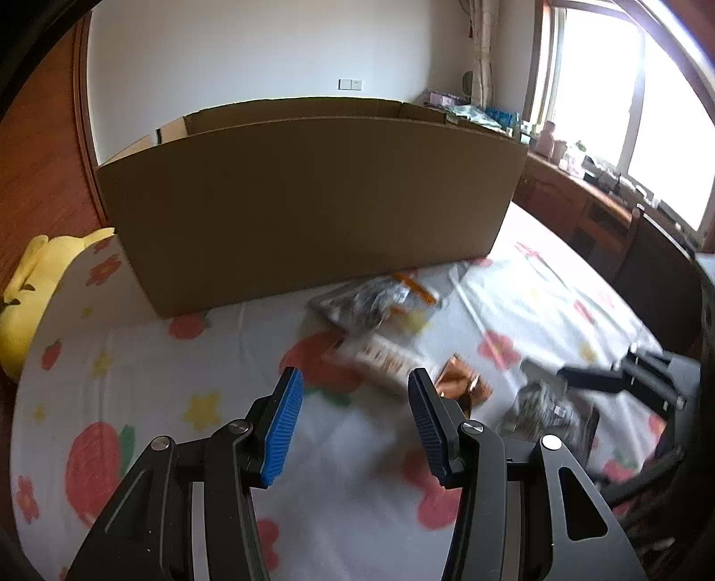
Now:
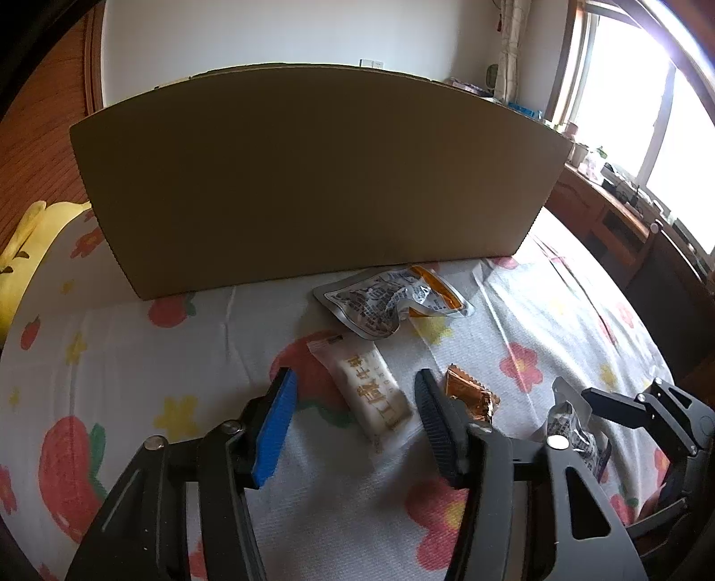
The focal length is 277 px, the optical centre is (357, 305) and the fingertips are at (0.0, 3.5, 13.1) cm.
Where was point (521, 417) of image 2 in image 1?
[501, 393]
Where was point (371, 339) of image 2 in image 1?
[361, 334]
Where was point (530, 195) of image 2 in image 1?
[494, 202]
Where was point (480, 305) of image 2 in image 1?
[456, 301]
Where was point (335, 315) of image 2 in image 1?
[329, 318]
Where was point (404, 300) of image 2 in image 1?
[385, 301]
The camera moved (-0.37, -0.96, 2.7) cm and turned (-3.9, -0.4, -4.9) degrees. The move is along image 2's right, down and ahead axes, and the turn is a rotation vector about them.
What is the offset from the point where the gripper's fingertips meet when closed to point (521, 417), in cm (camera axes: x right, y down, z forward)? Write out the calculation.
In image 1: (501, 393)
Lens distortion: too large to triangulate
Estimated depth ≈ 11.4 cm
Right of the camera ≈ 8.3 cm
Down from the camera ≈ 5.7 cm
Offset = (right, down, depth) − fingertips = (8.3, 5.7, 11.4) − (0.0, 3.5, 13.1) = (8.3, 2.2, -1.7) cm
Between the fingers? no
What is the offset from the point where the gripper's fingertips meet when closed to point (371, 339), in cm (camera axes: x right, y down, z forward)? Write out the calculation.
In image 1: (361, 334)
Lens distortion: small
With the camera's turn undone = (361, 334) rotated by (3.9, 0.4, 4.9) degrees = (361, 315)
Disparity in y = 315 − 339 = -24 px
Pixels from centre = 315 − 305 = 10 px
Depth = (focal length × move down − pixels from centre × move ahead) ÷ disparity = (277 × (-0.96) − 10 × 2.7) ÷ (-24) = (-265.92 − 27) ÷ (-24) = -292.92 ÷ (-24) = 12.2 cm
Right of the camera = (x − centre x) × depth ÷ focal length = (371 − 357) × 12.2 ÷ 277 = 0.6 cm
Down from the camera = (y − centre y) × depth ÷ focal length = (339 − 305) × 12.2 ÷ 277 = 1.5 cm
Offset = (right, down, depth) − fingertips = (0.6, 1.5, 12.2) − (0.0, 3.5, 13.1) = (0.6, -2.0, -0.9) cm
Between the fingers? no
